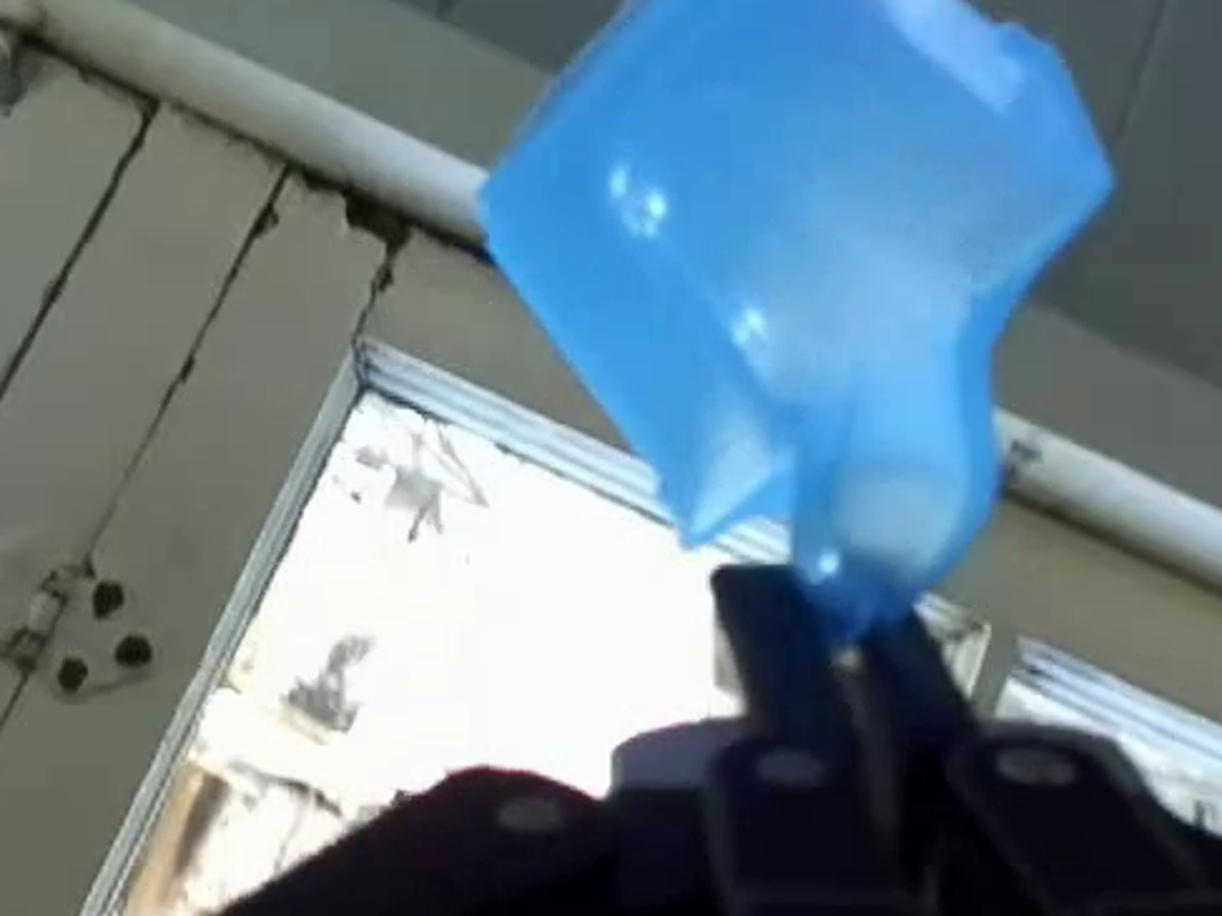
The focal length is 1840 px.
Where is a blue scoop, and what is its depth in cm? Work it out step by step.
Pixel: (801, 179)
Edges: (657, 474), (963, 2)
Size in pixels = √((963 - 657)² + (474 - 2)²) = 563 px
True size ≈ 4.7 cm
Distance from the camera = focal length · true size / size in pixels = 1840 · 4.7 / 563 = 15.4 cm
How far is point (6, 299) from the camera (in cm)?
60.9
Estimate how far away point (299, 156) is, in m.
0.63
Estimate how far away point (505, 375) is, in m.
0.63
